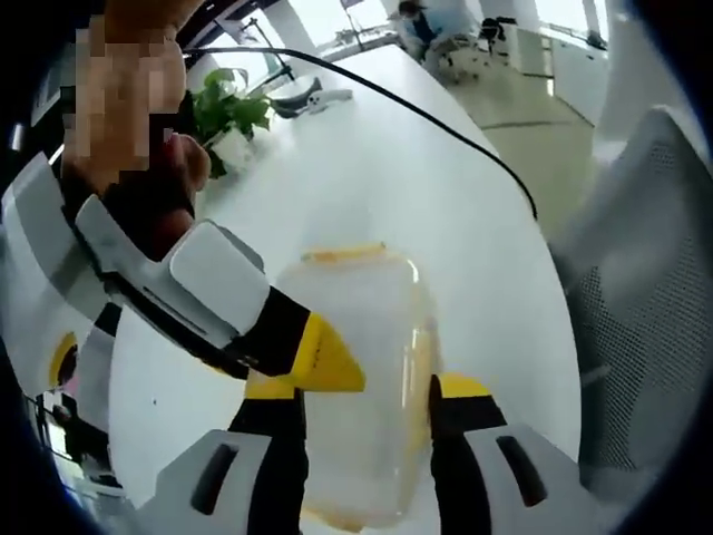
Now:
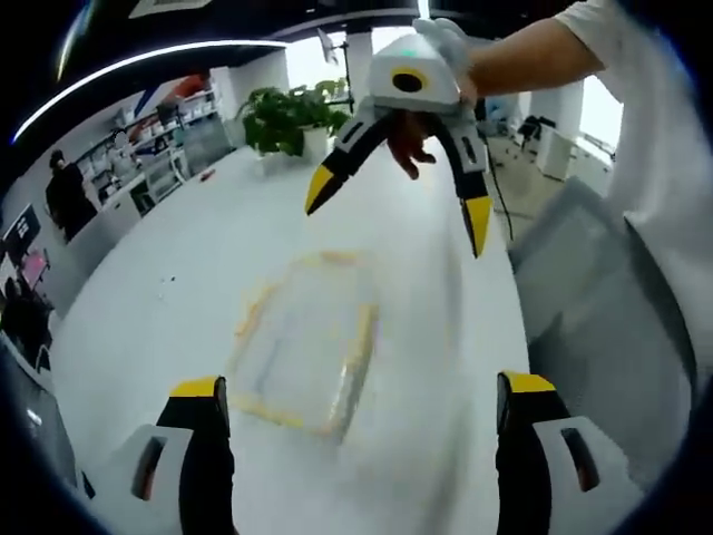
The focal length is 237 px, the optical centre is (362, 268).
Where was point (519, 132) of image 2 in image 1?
[481, 37]
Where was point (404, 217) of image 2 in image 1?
[361, 242]
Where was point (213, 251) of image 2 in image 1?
[171, 358]
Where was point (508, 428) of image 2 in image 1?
on the gripper
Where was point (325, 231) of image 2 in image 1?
hidden
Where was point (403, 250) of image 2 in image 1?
[368, 326]
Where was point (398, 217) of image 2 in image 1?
[351, 246]
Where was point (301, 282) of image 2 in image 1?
hidden
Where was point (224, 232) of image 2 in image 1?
hidden
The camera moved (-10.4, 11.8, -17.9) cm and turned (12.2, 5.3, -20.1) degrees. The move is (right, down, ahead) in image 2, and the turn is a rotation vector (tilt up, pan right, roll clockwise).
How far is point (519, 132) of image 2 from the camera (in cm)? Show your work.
Match in image 1: (481, 37)
Lens distortion: too large to triangulate
Depth by eye: about 275.9 cm
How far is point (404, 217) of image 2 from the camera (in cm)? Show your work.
Match in image 1: (361, 242)
Lens distortion: small
With the camera's turn undone = (361, 242) rotated by (-12.2, -5.3, 20.1) degrees = (340, 289)
Parallax in y = 289 - 217 = 72 px
Pixels from centre = 289 - 268 = 21 px
Depth = (focal length * move down - pixels from centre * move ahead) / parallax = (237 * 11.8 - 21 * (-17.9)) / 72 = (2796.6 - (-375.9)) / 72 = 3172.5 / 72 = 44.1 cm
